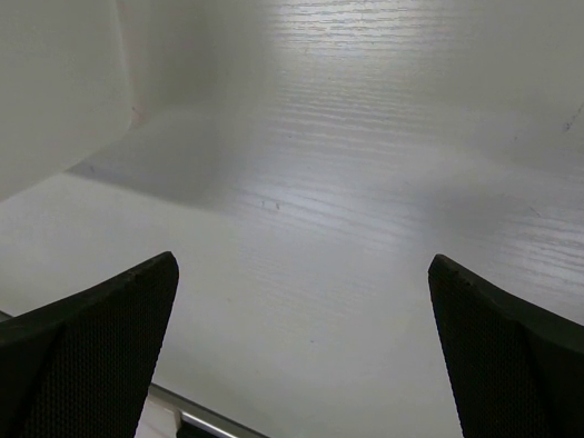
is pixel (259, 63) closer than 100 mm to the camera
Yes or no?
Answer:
no
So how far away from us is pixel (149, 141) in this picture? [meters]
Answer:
0.291 m
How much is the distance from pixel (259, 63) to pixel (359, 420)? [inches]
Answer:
9.2 in
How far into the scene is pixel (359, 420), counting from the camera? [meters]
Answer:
0.293 m
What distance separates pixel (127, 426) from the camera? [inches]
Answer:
4.6 in
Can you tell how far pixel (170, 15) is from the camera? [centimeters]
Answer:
24.5 cm
